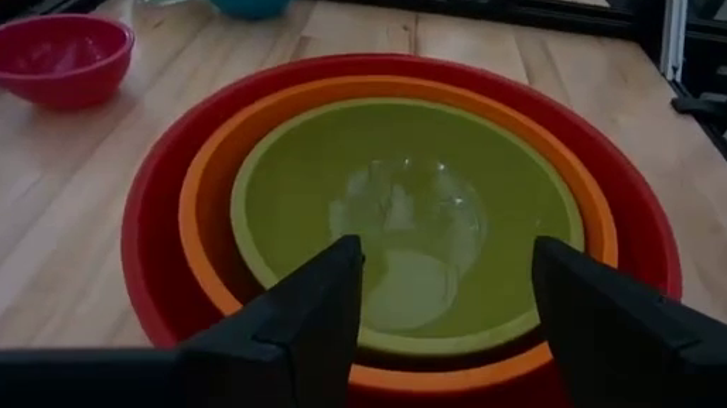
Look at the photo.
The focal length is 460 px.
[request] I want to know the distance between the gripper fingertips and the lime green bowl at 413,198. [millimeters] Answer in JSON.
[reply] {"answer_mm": 197}
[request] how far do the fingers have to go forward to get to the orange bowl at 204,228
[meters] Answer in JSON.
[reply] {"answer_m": 0.092}
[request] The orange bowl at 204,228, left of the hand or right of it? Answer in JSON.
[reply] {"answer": "left"}
